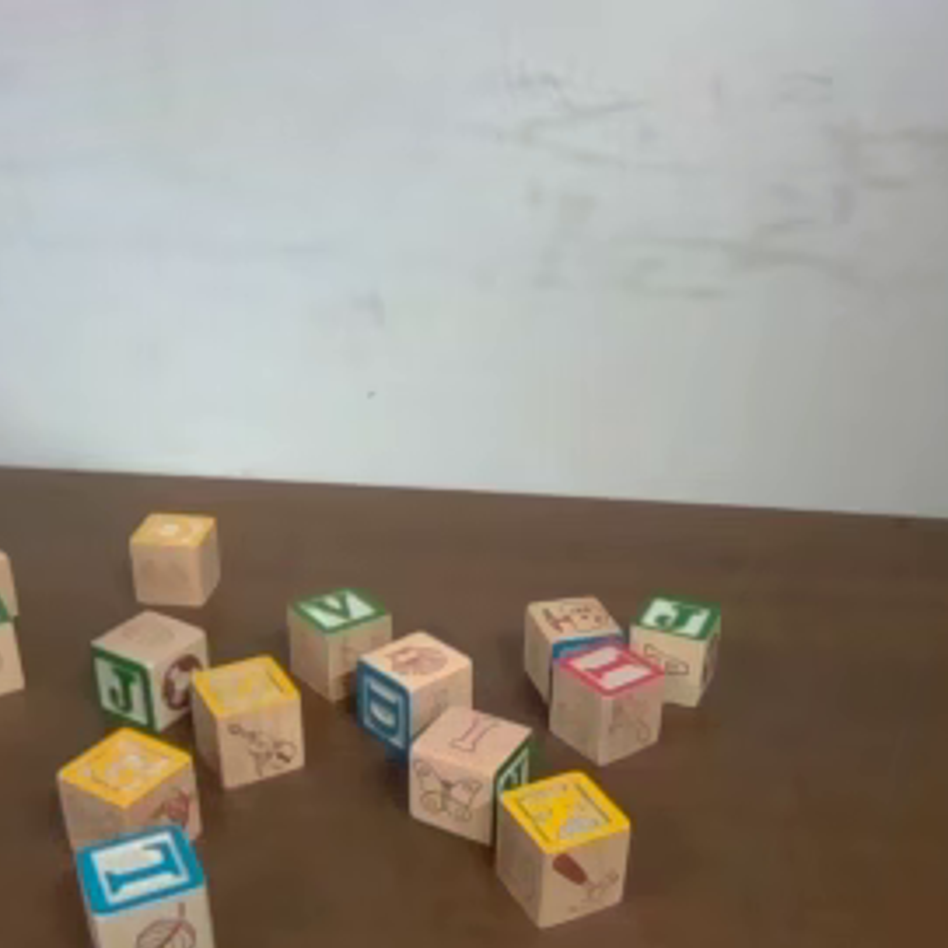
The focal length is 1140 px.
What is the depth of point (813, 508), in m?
0.622
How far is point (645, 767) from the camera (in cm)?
41.1
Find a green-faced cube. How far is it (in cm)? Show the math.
Location: (680, 627)
Edge pixels: (632, 642), (714, 658)
Size in pixels = √((714 − 632)² + (658 − 642)²) = 84 px
Real size ≈ 3.2 cm
Distance = focal length × real size / size in pixels = 1140 × 3.2 / 84 = 43.4 cm
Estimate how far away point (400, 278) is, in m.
0.572
